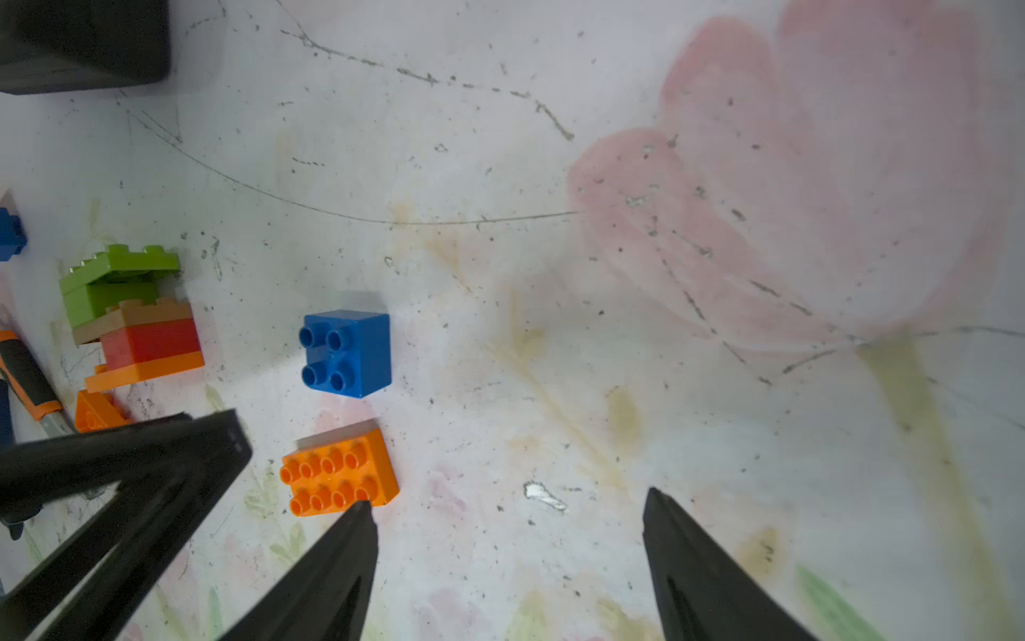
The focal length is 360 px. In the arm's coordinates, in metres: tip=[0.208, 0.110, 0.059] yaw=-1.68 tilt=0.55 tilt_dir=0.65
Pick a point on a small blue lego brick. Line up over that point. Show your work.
Small blue lego brick: at (347, 339)
Going straight down, the gripper lands at: (559, 442)
Gap right in the image: about -0.083 m
Gap up in the image: about 0.036 m
Image right, in the arm's axes = (cos(yaw), sin(yaw)) = (cos(-1.68), sin(-1.68)) = (-0.109, -0.994)
Image up, in the arm's axes = (-sin(yaw), cos(yaw)) = (0.994, -0.109)
Move = gap right * image right + gap up * image up = -0.083 * (-0.109, -0.994) + 0.036 * (0.994, -0.109) = (0.045, 0.079) m
Target = tip + move = (0.208, 0.110) + (0.045, 0.079) = (0.253, 0.189) m
Length of the move = sqrt(0.045^2 + 0.079^2) = 0.091 m
Lined up to begin with (within 0.02 m)? 0.091 >= 0.02, so no
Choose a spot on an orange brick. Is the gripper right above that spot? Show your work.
Orange brick: at (336, 475)
Going straight down, the gripper lands at: (559, 442)
Gap right in the image: about -0.108 m
Gap up in the image: about -0.030 m
Image right, in the arm's axes = (cos(yaw), sin(yaw)) = (cos(-1.68), sin(-1.68)) = (-0.109, -0.994)
Image up, in the arm's axes = (-sin(yaw), cos(yaw)) = (0.994, -0.109)
Move = gap right * image right + gap up * image up = -0.108 * (-0.109, -0.994) + (-0.030) * (0.994, -0.109) = (-0.018, 0.111) m
Target = tip + move = (0.208, 0.110) + (-0.018, 0.111) = (0.190, 0.221) m
Length of the move = sqrt((-0.018)^2 + 0.111^2) = 0.112 m
Lined up (within 0.02 m)? 0.112 >= 0.02, so no
